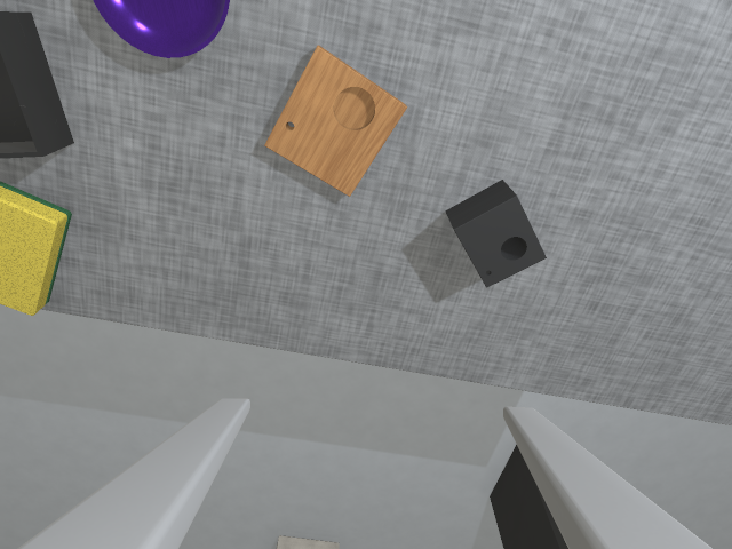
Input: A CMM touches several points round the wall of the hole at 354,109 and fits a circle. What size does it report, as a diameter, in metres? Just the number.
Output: 0.032
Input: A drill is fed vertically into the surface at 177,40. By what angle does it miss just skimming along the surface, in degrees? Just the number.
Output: 49
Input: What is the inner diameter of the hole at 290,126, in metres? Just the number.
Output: 0.007
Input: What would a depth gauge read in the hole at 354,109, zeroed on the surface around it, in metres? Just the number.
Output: 0.007
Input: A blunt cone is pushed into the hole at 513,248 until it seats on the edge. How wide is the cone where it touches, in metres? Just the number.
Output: 0.021
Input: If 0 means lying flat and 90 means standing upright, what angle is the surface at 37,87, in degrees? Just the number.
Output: 90
